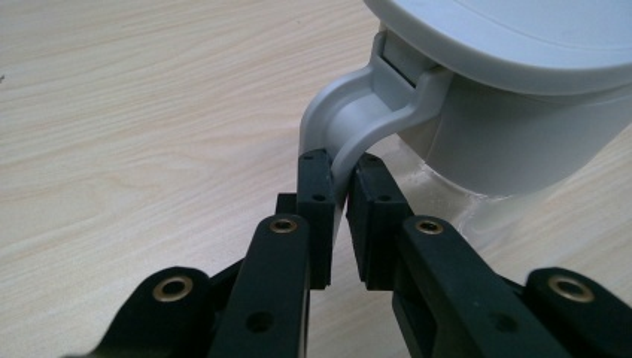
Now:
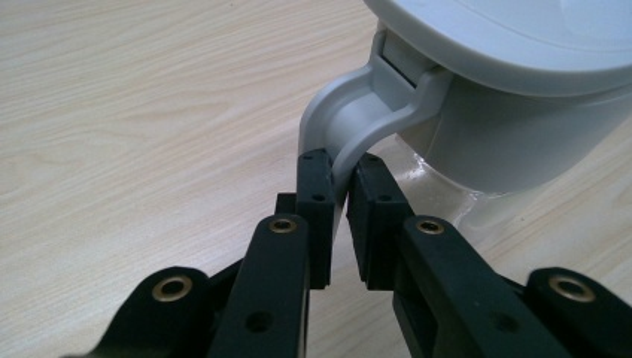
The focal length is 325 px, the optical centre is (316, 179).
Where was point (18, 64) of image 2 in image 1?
[90, 80]
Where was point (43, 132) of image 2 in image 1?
[119, 152]
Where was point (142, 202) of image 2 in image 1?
[228, 235]
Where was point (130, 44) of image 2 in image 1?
[199, 60]
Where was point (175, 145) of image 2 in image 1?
[256, 172]
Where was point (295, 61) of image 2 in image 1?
hidden
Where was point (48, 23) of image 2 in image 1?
[116, 37]
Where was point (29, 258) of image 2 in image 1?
[115, 294]
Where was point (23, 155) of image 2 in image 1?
[101, 178]
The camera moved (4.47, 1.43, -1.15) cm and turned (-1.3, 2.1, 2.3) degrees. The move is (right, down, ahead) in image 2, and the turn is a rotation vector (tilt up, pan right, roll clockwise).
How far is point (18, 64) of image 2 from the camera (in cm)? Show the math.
Match in image 1: (90, 80)
Lens distortion: small
With the camera's turn undone = (90, 80) rotated by (1.3, -2.1, -2.3) degrees = (66, 79)
Disparity in x = 66 - 18 = 48 px
Pixels from centre = 66 - 316 = -250 px
Depth = (focal length * move right - pixels from centre * move ahead) / disparity = (325 * 4.47 - (-250) * (-1.15)) / 48 = (1452.75 - 287.5) / 48 = 1165.25 / 48 = 24.3 cm
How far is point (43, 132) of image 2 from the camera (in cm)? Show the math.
Match in image 1: (119, 152)
Lens distortion: small
With the camera's turn undone = (119, 152) rotated by (1.3, -2.1, -2.3) degrees = (101, 152)
Disparity in x = 101 - 43 = 58 px
Pixels from centre = 101 - 316 = -215 px
Depth = (focal length * move right - pixels from centre * move ahead) / disparity = (325 * 4.47 - (-215) * (-1.15)) / 58 = (1452.75 - 247.25) / 58 = 1205.5 / 58 = 20.8 cm
